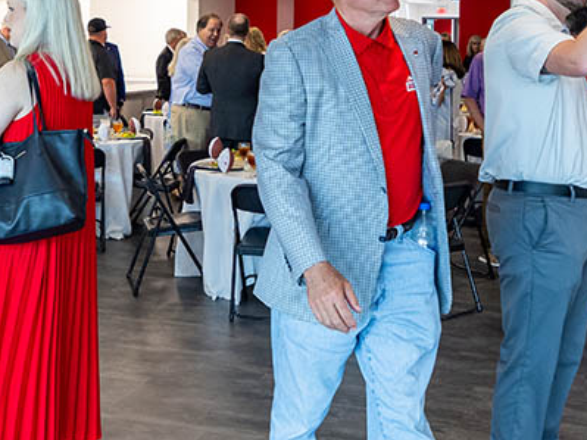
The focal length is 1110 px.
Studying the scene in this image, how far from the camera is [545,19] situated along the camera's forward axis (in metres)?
3.14

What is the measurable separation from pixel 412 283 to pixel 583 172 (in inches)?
31.8

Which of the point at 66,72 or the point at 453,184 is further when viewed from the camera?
the point at 453,184

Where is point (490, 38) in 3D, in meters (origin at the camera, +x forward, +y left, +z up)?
(3.29, -0.58, 0.53)

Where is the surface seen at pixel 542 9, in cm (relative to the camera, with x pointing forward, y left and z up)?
(318, -71, 60)

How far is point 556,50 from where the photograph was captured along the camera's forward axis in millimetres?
2977

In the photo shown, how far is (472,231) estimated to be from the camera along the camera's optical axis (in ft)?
32.3

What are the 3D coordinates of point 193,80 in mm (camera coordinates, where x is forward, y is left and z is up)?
(9725, 856, 1201)

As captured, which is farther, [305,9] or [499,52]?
[305,9]

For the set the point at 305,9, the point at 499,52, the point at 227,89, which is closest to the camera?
the point at 499,52

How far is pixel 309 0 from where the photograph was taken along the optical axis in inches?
836

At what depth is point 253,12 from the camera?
20.3 metres

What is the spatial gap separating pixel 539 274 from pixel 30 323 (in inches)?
59.1

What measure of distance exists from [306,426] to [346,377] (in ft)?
8.28

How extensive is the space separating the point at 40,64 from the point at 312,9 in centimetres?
1832

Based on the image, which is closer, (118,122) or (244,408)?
(244,408)

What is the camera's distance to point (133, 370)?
538cm

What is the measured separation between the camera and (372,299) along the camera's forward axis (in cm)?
260

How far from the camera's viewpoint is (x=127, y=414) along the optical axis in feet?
15.3

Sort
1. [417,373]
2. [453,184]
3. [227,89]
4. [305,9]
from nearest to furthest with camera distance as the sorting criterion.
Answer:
[417,373] < [453,184] < [227,89] < [305,9]

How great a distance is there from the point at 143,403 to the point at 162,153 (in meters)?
7.09

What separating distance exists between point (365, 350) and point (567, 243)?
33.9 inches

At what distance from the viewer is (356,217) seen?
8.41ft
